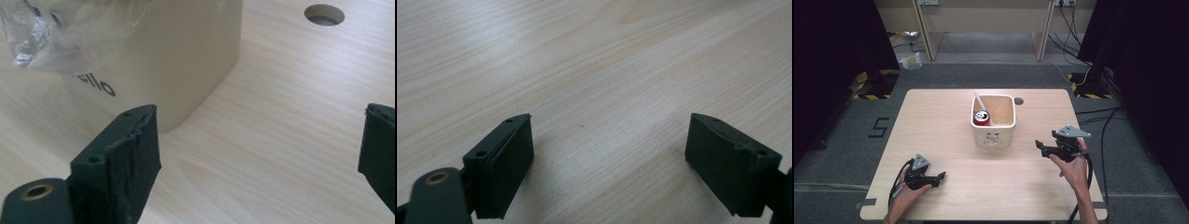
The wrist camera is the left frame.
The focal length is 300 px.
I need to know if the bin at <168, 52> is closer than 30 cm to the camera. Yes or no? Yes
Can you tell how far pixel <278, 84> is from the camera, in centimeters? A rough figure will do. 29 cm or so.
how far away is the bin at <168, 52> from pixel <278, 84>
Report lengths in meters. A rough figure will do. My estimate is 0.13 m.
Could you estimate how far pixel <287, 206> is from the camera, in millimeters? It's about 211 mm away.
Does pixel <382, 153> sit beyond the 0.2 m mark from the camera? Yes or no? No
